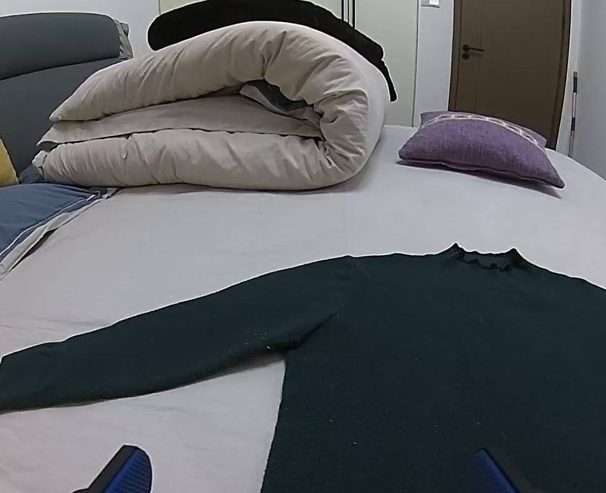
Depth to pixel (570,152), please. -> Its depth is about 2.400 meters.
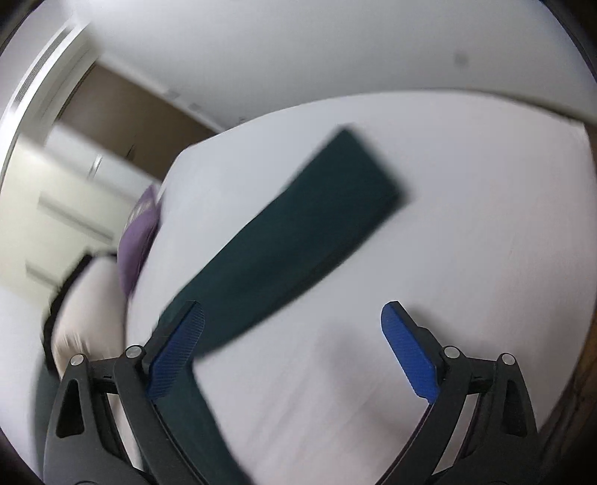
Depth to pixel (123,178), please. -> Its depth is about 2.070 meters.
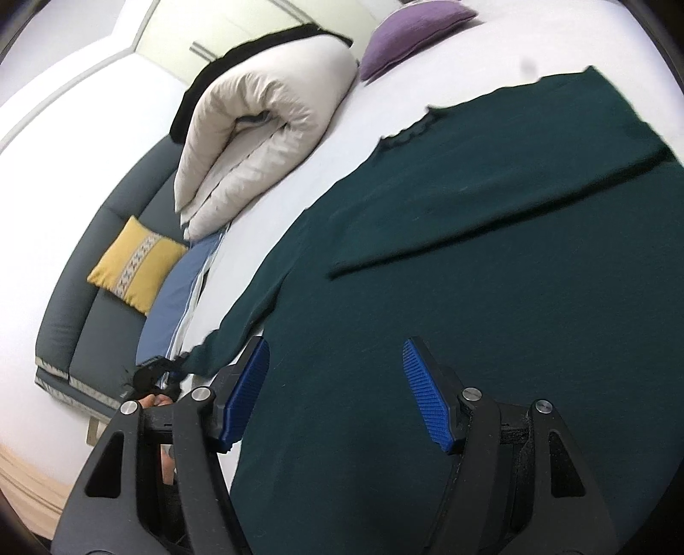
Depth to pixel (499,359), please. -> Its depth is about 0.123 meters.
